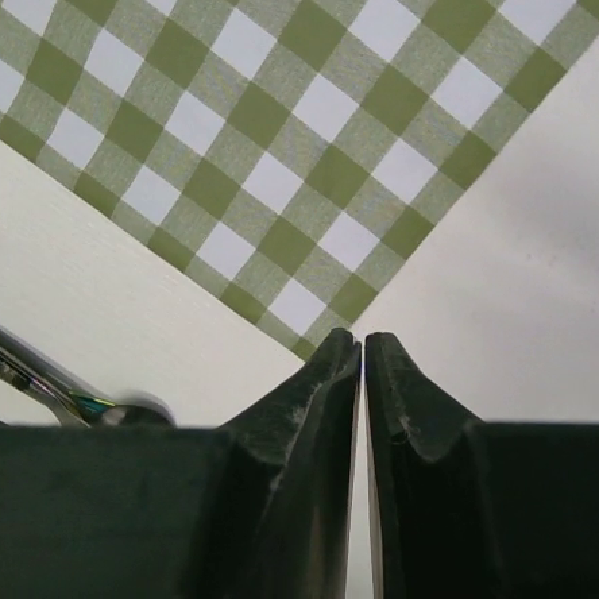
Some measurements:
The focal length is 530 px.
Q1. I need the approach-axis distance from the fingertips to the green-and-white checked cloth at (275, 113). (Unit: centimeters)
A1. The forward distance from the fingertips along the gripper's axis to the green-and-white checked cloth is 15.2 centimeters.

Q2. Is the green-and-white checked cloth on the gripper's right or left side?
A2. Horizontally, the green-and-white checked cloth is offset from the gripper to the left.

